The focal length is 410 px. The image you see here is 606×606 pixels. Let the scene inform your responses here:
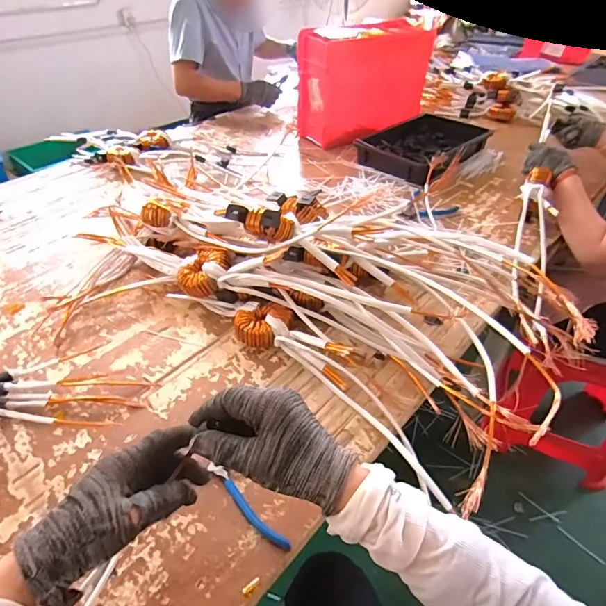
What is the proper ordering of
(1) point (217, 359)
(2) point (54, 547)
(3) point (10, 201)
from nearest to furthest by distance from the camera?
(2) point (54, 547) → (1) point (217, 359) → (3) point (10, 201)

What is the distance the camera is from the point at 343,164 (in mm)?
1174

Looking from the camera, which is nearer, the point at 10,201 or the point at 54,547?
the point at 54,547

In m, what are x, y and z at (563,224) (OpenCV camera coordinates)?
(0.571, -0.173, 0.903)

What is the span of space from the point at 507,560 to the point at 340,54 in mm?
1187

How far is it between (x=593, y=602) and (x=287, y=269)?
3.803ft

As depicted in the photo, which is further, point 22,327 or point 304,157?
point 304,157

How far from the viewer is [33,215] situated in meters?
0.99

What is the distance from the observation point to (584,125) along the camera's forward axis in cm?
108.9

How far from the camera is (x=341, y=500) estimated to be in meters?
0.30

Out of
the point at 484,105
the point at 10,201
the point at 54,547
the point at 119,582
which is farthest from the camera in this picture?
the point at 484,105

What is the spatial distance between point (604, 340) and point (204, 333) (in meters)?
0.97

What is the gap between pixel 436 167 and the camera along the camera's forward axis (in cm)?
100.5

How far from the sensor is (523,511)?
1.17 metres

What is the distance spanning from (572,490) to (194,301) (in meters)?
1.24

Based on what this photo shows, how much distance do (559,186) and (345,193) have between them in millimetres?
480

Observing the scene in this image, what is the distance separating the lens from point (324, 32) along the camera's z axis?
1115 mm

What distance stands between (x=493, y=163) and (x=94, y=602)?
1.29 metres

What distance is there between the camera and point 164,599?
41.1 centimetres

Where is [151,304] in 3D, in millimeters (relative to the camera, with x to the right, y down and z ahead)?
(-275, 3, 751)

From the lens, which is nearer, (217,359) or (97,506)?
(97,506)

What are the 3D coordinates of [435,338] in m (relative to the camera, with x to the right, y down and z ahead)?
(0.219, 0.058, 0.682)

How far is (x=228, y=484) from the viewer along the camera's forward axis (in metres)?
0.49
